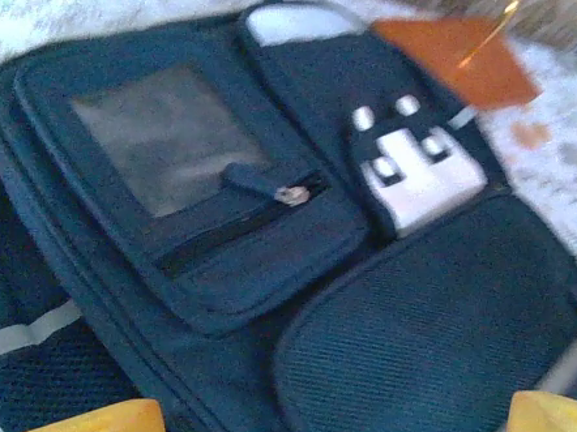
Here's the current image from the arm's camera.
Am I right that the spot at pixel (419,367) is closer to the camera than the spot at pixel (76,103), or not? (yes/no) Yes.
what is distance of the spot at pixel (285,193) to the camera About 268mm.
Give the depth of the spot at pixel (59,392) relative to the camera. About 218mm.
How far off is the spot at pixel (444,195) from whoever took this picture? About 323mm.
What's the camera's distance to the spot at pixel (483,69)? About 573mm.
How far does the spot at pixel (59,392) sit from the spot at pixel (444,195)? About 240mm.
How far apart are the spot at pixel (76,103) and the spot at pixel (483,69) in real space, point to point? About 468mm.
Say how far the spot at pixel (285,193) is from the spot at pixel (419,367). About 110mm.
